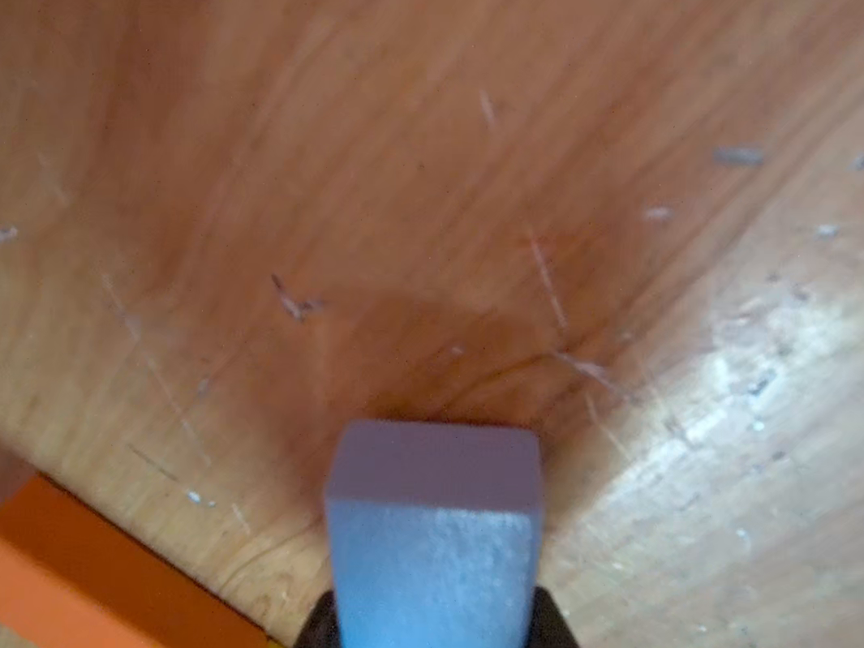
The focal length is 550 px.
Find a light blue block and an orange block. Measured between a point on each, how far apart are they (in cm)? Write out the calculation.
Light blue block: at (433, 491), depth ≈ 7.2 cm
Orange block: at (55, 572), depth ≈ 10.8 cm
Offset in the image plane ≈ 8.0 cm
Depth offset = 10.8 − 7.2 = 3.6 cm
Total distance = √(offset in the image plane² + depth offset²) = √(8.0² + 3.6²) = 8.8 cm
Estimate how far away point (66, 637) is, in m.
0.12
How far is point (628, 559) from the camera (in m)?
0.09
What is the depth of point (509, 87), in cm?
6.1
